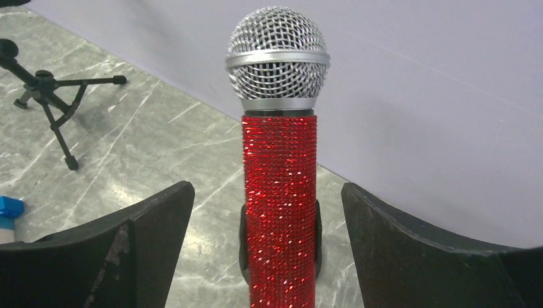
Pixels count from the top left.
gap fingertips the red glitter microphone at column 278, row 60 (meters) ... 0.065
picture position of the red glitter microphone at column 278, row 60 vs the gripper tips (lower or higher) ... higher
